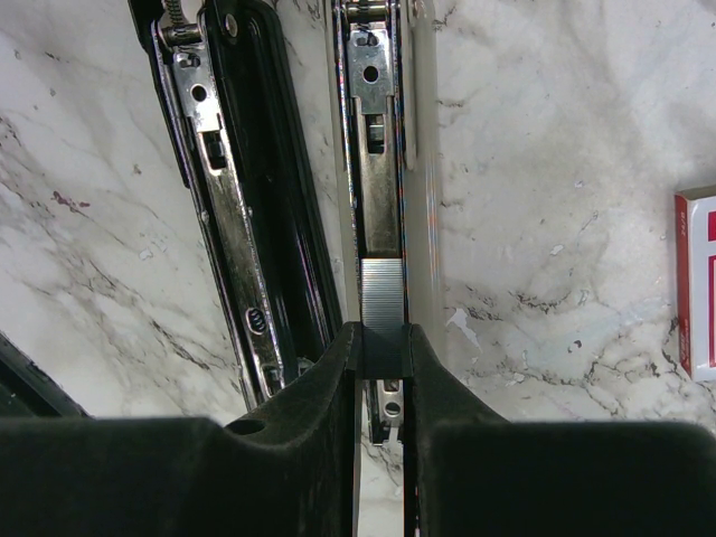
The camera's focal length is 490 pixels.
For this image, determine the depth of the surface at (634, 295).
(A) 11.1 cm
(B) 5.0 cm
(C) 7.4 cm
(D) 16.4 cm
D
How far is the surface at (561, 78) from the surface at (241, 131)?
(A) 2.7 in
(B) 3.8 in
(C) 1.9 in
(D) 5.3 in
B
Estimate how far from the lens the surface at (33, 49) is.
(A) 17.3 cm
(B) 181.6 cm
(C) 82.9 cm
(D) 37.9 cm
A
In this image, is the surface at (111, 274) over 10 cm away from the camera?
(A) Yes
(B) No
A
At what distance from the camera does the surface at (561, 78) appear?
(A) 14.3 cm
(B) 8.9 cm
A
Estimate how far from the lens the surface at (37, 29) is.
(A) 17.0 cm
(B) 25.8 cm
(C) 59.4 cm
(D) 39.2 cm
A
